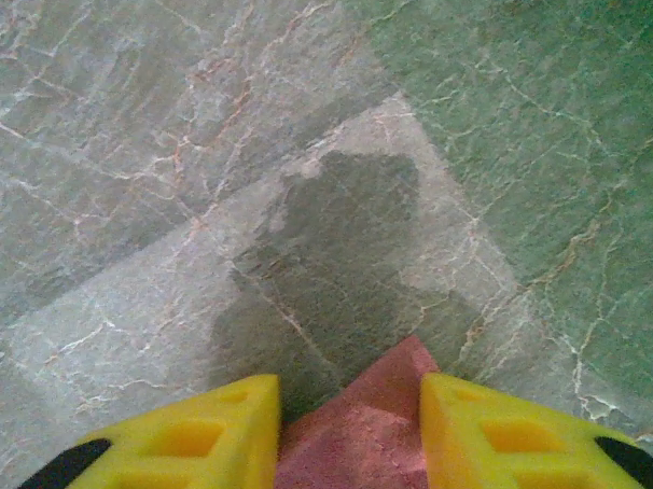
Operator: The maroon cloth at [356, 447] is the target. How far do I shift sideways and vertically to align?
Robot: 0.1 cm right; 1.2 cm down
